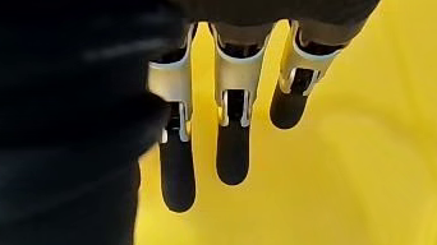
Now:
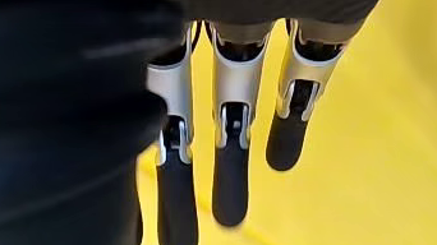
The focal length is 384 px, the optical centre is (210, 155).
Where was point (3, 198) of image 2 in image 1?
on the gripper
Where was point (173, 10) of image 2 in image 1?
on the gripper
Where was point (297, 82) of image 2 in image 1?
on the gripper
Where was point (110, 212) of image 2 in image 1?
on the gripper
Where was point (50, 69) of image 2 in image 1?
on the gripper
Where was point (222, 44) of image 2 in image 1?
on the gripper
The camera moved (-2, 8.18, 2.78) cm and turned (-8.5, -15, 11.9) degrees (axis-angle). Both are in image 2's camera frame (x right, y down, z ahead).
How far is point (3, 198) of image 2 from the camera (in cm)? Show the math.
Match in image 1: it moves with the camera, so can't triangulate
Depth ~ 5.3 cm
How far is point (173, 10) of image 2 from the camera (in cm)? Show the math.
Match in image 1: it moves with the camera, so can't triangulate
Depth ~ 6.2 cm
